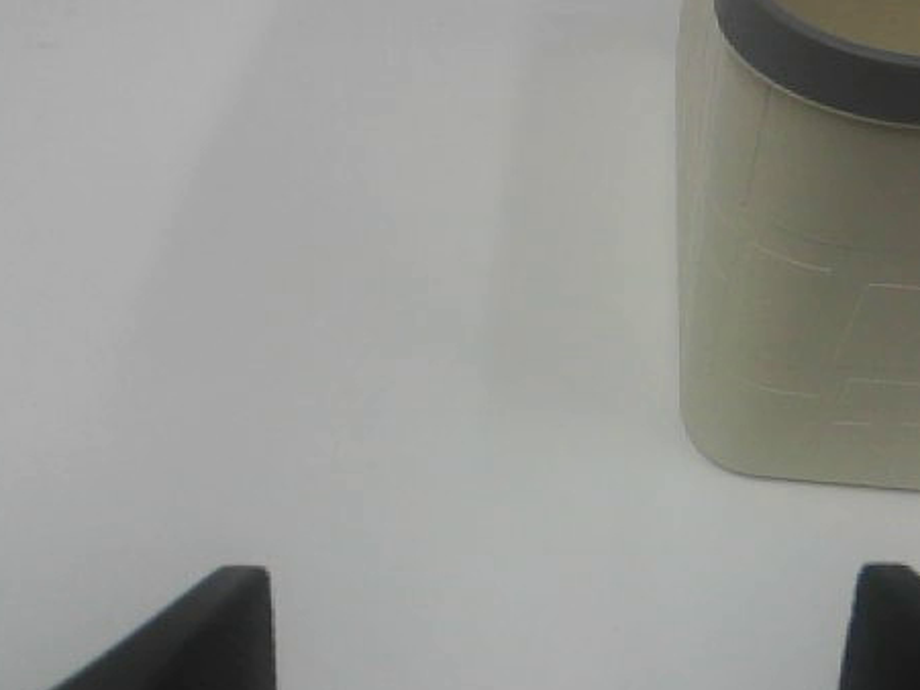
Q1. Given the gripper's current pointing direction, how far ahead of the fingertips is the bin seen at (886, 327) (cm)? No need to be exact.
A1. Roughly 21 cm.

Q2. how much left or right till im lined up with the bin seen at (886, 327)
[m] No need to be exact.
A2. 0.11 m right.

